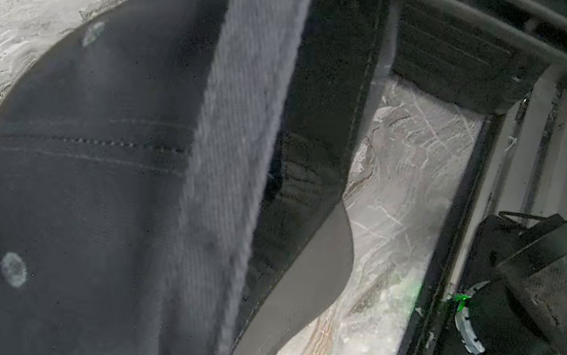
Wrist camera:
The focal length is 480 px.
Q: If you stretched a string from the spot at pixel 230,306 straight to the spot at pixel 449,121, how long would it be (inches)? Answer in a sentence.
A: In the real scene, the spot at pixel 230,306 and the spot at pixel 449,121 are separated by 19.9in, point to point.
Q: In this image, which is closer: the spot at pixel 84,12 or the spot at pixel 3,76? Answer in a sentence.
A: Between the spot at pixel 84,12 and the spot at pixel 3,76, the one that comes first in depth is the spot at pixel 3,76.
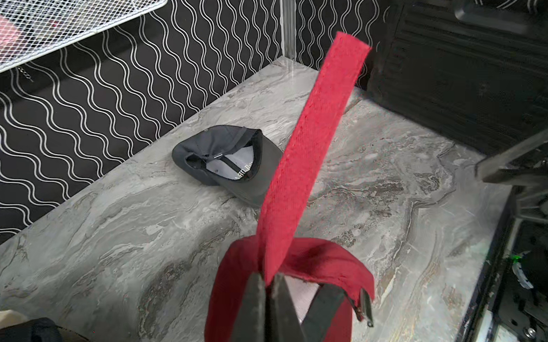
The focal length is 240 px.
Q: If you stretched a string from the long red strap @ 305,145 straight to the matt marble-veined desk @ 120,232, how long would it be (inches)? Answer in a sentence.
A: In the real scene, the long red strap @ 305,145 and the matt marble-veined desk @ 120,232 are separated by 20.5in, point to point.
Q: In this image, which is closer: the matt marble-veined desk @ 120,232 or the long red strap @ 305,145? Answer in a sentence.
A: Between the matt marble-veined desk @ 120,232 and the long red strap @ 305,145, the one that comes first in depth is the long red strap.
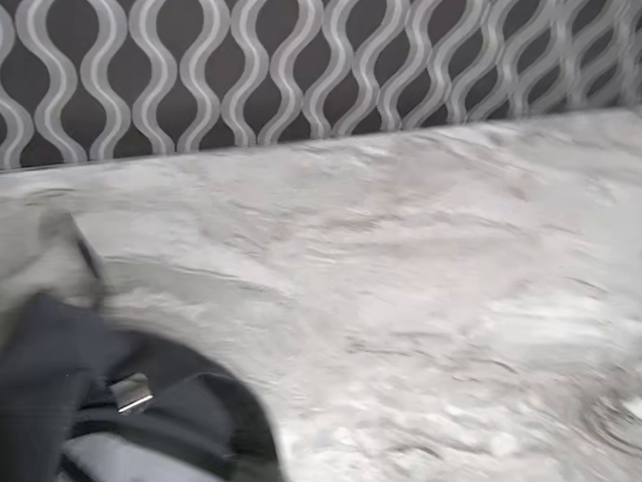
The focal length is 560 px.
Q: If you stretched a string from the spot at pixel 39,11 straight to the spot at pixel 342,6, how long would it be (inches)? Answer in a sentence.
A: In the real scene, the spot at pixel 39,11 and the spot at pixel 342,6 are separated by 9.1in, point to point.
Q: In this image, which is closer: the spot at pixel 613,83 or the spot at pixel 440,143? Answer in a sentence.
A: Between the spot at pixel 613,83 and the spot at pixel 440,143, the one that comes first in depth is the spot at pixel 440,143.
